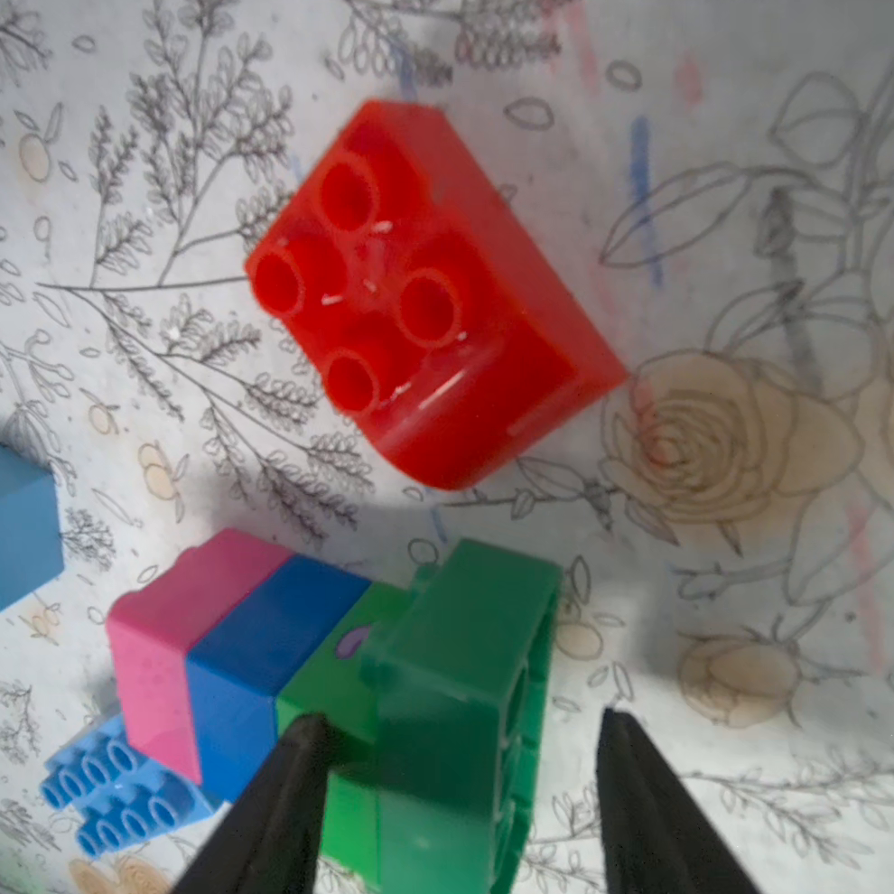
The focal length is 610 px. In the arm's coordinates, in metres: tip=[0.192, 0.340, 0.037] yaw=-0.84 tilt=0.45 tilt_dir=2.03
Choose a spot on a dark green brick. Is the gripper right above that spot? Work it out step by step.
Dark green brick: pixel (467, 684)
Where the gripper would land: (464, 746)
Gap right in the picture: about 0.002 m
Gap up in the picture: about 0.016 m
Picture right, in the arm's axes = (cos(yaw), sin(yaw)) = (cos(-0.84), sin(-0.84)) = (0.667, -0.745)
Picture up, in the arm's axes = (-sin(yaw), cos(yaw)) = (0.745, 0.667)
Move = gap right * picture right + gap up * picture up = 0.002 * (0.667, -0.745) + 0.016 * (0.745, 0.667) = (0.013, 0.009) m
Goal = tip + move = (0.192, 0.340) + (0.013, 0.009) = (0.205, 0.349) m
Distance to move = sqrt(0.013^2 + 0.009^2) = 0.016 m
Lined up (within 0.02 m)? 0.016 < 0.02, so yes
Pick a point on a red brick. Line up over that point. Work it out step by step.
Red brick: pixel (418, 290)
Where the gripper would land: (464, 746)
Gap right in the picture: about -0.006 m
Gap up in the picture: about 0.066 m
Picture right, in the arm's axes = (cos(yaw), sin(yaw)) = (cos(-0.84), sin(-0.84)) = (0.667, -0.745)
Picture up, in the arm's axes = (-sin(yaw), cos(yaw)) = (0.745, 0.667)
Move = gap right * picture right + gap up * picture up = -0.006 * (0.667, -0.745) + 0.066 * (0.745, 0.667) = (0.045, 0.048) m
Goal = tip + move = (0.192, 0.340) + (0.045, 0.048) = (0.237, 0.388) m
Distance to move = sqrt(0.045^2 + 0.048^2) = 0.066 m
Lined up before the move (within 0.02 m)? 0.066 >= 0.02, so no
